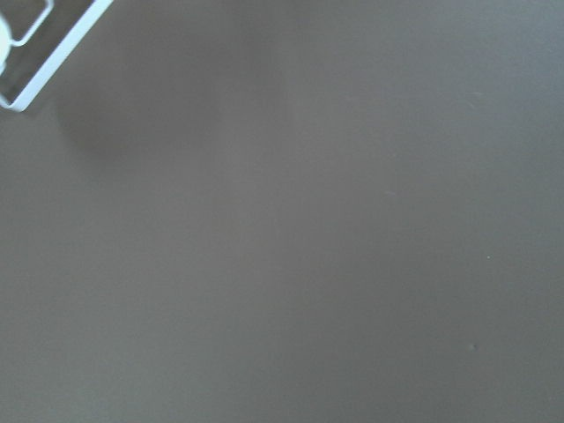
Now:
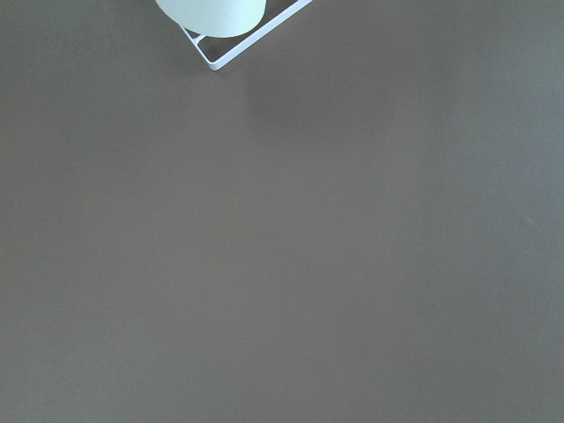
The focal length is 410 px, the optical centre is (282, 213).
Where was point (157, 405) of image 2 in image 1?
out of view
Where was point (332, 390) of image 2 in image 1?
out of view
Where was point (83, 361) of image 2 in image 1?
out of view
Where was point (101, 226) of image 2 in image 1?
out of view
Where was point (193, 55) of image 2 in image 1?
out of view
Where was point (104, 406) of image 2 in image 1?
out of view
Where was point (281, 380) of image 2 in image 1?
out of view
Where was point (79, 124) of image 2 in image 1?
out of view
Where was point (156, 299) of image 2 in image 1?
out of view
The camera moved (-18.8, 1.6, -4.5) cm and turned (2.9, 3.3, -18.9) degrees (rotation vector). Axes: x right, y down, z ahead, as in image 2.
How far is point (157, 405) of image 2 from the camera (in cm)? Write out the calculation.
Same point in image 1: out of view, so can't triangulate
Depth by eye ≈ 31.5 cm
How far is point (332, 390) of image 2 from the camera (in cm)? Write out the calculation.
Same point in image 1: out of view, so can't triangulate
Depth by eye ≈ 31.4 cm
